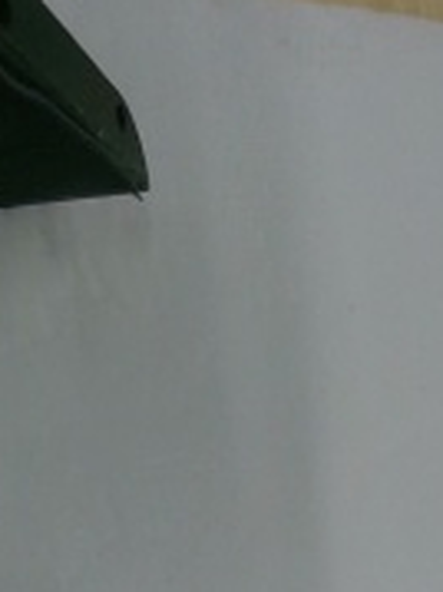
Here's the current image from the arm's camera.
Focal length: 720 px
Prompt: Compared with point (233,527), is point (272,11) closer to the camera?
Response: nope

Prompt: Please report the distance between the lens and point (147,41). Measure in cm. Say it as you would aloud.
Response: twelve centimetres

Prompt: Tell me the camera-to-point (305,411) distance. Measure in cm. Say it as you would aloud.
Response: thirteen centimetres

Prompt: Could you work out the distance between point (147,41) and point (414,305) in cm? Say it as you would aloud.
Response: seven centimetres

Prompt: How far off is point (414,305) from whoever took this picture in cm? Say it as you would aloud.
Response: fifteen centimetres

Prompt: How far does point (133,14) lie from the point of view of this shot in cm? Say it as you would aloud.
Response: twelve centimetres

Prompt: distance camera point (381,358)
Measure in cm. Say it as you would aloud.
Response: fourteen centimetres

